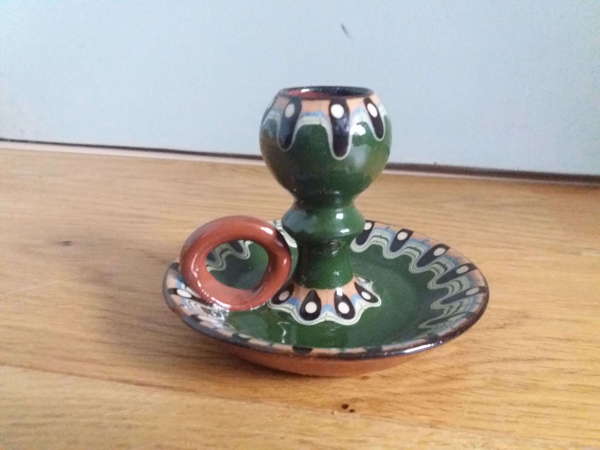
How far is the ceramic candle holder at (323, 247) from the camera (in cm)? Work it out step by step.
Endpoints: (163, 282), (487, 282)
Actual size ≈ 11.7 cm
Apparent size = 487 − 163 = 324 px
Focal length ≈ 490 px
Distance from the camera = focal length × actual size ÷ apparent size = 490 × 11.7 ÷ 324 = 17.7 cm
